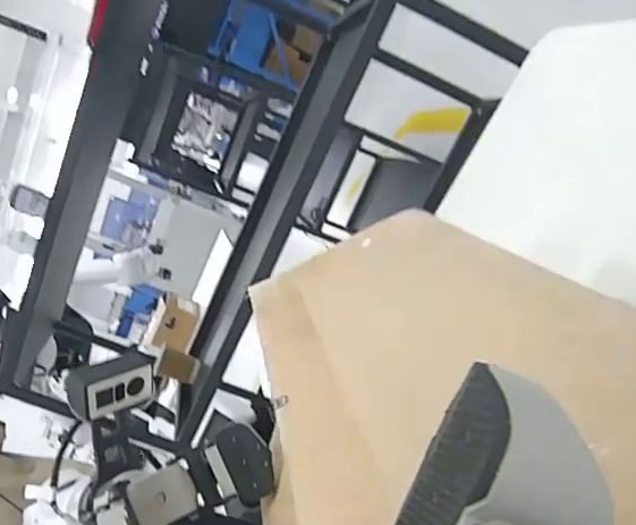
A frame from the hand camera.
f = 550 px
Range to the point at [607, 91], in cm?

Estimated at 52.8 cm.

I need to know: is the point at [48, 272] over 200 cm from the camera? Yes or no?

No

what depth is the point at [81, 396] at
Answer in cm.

38.5 cm or so.

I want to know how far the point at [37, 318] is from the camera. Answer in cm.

Roughly 84.7 cm.

